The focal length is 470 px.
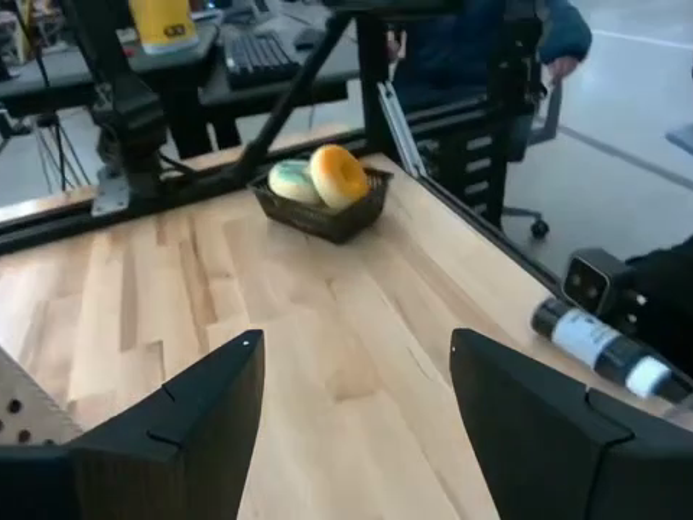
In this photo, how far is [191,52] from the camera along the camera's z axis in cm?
87.5

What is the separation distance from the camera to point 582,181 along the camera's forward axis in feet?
7.902

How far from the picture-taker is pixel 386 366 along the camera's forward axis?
1.293 feet

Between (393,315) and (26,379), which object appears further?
(393,315)

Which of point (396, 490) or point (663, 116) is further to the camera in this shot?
point (663, 116)

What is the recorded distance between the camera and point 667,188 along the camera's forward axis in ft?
7.462

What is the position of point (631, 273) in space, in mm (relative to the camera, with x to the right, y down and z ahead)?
(224, 11, 380)

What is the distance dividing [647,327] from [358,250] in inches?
11.04

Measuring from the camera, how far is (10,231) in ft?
2.108

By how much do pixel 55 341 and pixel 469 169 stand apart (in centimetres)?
66.6

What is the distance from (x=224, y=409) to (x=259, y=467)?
0.288 m

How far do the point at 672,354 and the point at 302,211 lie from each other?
1.274 feet

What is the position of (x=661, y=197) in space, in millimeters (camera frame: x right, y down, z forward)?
(1441, -287, 2221)

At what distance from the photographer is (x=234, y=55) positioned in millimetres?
997

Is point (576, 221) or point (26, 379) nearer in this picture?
point (26, 379)

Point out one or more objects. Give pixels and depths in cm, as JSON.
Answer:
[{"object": "dark basket", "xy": [327, 218], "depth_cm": 52.9}]

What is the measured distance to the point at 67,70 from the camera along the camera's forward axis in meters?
0.881

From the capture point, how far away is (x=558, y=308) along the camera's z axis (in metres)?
0.382
